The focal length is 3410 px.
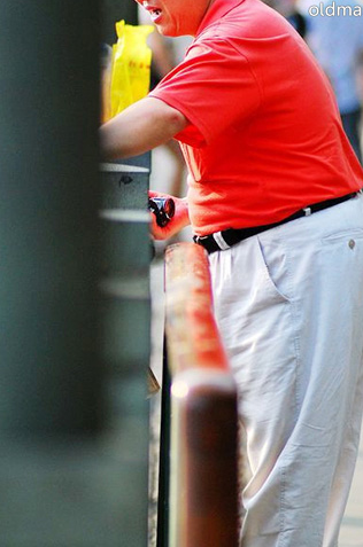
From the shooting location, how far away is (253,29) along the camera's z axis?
819 cm

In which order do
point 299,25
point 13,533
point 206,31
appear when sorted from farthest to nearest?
point 299,25 > point 206,31 > point 13,533

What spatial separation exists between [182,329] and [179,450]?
939mm

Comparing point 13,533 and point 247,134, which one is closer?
point 13,533

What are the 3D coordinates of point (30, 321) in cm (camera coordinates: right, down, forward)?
(-18, 6, 414)

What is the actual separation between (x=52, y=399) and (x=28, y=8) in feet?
1.59

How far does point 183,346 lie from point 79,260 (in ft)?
3.43

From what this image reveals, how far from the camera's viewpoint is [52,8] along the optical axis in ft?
13.4

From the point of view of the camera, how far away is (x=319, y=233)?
27.7 ft

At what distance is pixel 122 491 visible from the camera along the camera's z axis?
13.6ft

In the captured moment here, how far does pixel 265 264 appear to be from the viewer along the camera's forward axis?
845cm

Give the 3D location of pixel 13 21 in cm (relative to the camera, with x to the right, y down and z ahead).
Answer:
(-20, -30, 407)

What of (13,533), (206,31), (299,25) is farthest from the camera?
(299,25)

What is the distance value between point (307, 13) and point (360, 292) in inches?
689

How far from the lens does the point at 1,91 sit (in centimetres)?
408

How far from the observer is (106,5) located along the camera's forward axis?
428cm

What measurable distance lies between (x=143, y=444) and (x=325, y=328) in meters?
4.13

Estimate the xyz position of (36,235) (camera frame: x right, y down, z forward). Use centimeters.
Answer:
(-18, -5, 413)

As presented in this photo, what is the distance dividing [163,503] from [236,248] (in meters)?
0.67

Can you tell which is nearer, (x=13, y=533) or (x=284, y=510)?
(x=13, y=533)

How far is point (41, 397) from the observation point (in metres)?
4.17

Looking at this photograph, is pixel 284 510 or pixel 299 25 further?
pixel 299 25

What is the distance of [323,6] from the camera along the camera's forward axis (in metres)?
25.7
